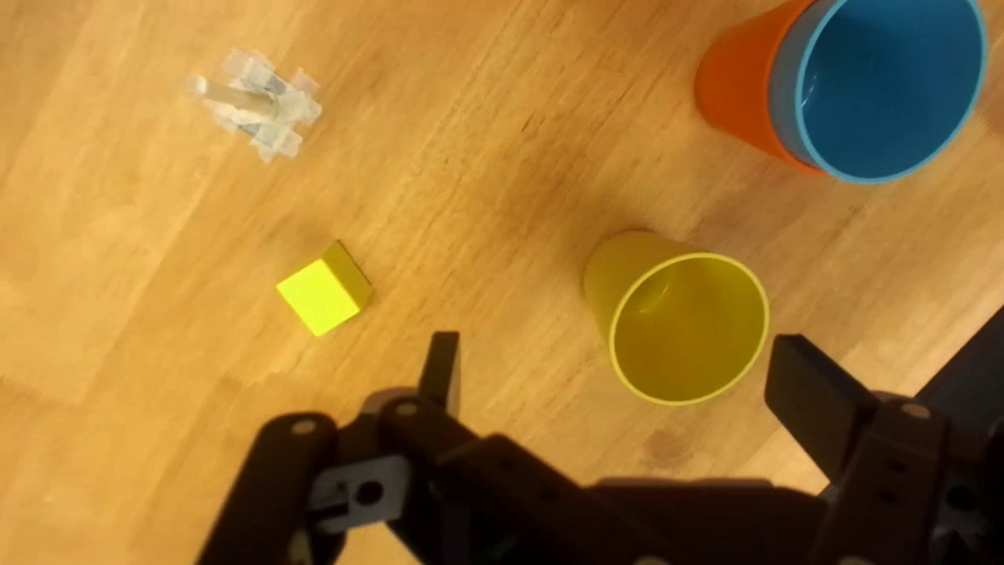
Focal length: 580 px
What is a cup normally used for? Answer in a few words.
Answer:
Holding drinks
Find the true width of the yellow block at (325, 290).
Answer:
4.1 centimetres
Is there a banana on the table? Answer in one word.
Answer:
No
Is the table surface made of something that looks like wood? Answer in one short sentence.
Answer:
Yes, the surface has a visible wood grain.
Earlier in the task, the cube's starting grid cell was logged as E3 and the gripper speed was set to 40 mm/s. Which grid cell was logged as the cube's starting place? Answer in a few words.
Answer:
Grid cell E3
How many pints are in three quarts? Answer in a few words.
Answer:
Six pints
